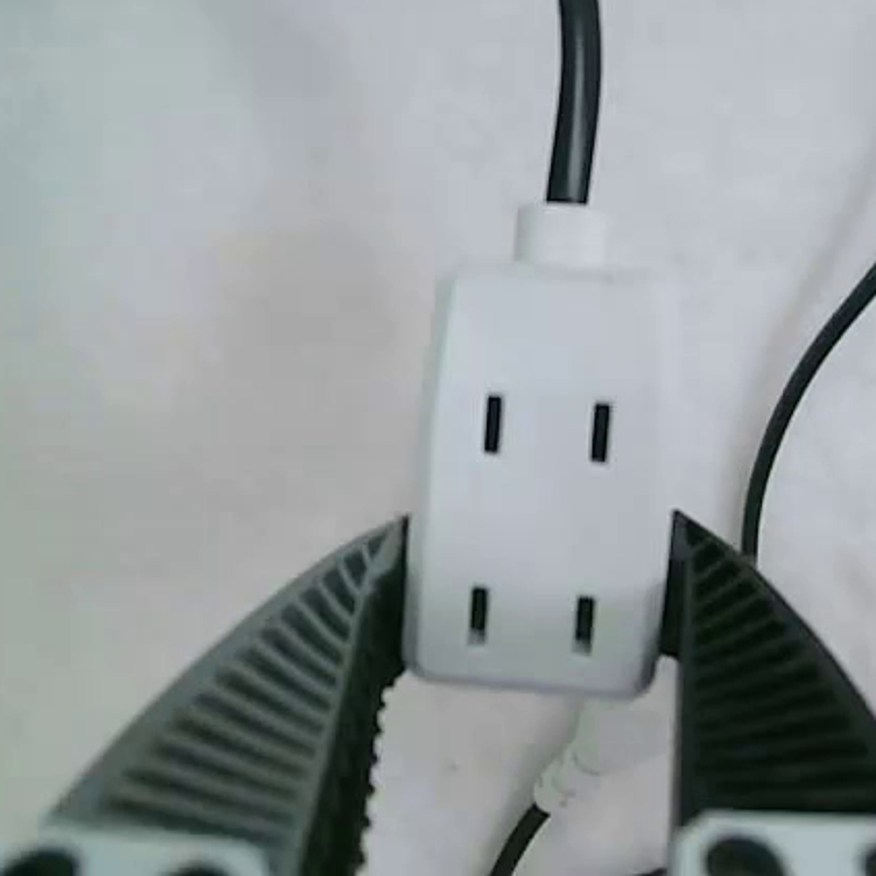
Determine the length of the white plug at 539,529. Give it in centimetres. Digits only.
5.9
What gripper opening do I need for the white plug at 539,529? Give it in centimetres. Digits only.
2.9
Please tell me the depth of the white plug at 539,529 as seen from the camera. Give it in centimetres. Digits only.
11.0
